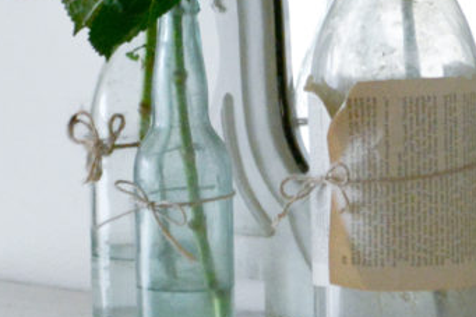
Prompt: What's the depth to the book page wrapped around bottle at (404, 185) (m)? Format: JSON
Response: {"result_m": 1.32}

